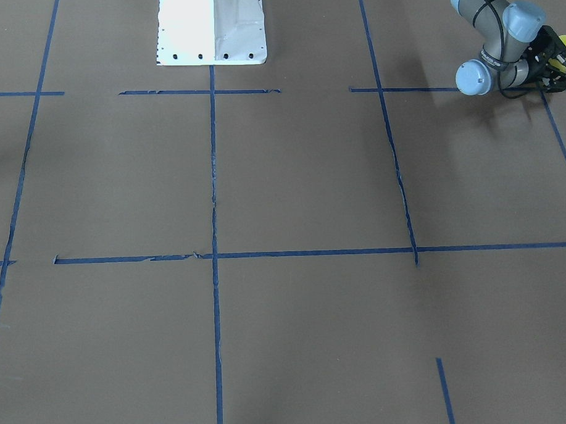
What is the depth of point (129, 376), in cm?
74.4
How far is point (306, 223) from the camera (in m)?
0.872
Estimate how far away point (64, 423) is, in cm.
70.6
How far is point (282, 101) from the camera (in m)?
0.998
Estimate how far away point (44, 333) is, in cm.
76.3
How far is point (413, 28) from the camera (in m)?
1.113
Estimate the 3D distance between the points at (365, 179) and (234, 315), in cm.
40.1
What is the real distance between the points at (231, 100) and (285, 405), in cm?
64.6
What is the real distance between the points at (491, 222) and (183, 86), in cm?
73.2
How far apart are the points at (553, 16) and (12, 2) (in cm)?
142.2
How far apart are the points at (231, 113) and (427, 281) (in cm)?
54.7
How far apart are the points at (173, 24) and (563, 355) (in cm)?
107.9
